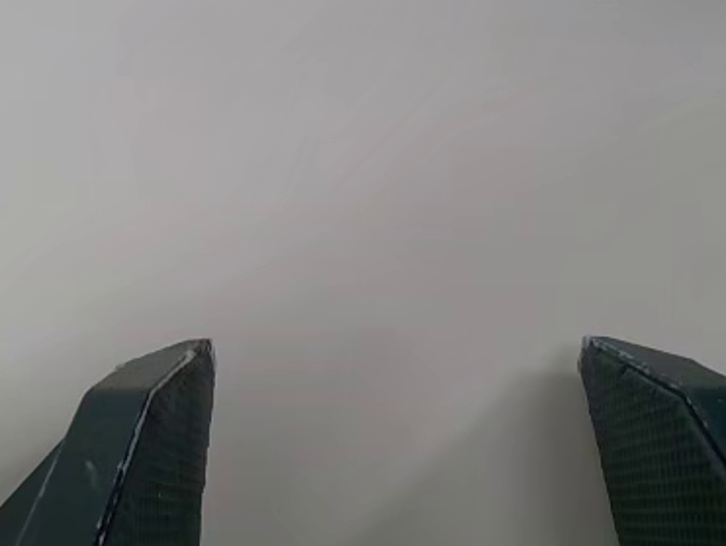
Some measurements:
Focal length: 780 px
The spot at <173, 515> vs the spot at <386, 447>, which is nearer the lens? the spot at <173, 515>
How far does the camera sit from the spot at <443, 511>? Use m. 0.097 metres
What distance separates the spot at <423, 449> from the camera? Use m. 0.103 metres
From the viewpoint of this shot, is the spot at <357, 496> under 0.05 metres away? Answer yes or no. no
